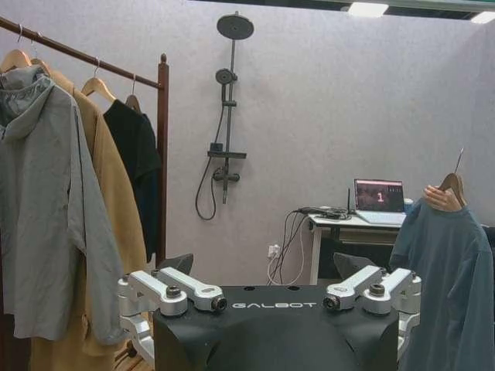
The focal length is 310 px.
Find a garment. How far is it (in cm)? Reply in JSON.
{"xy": [54, 216], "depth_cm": 74.6}
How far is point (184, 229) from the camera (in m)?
2.327
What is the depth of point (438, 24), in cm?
215.8
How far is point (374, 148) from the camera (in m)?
2.294
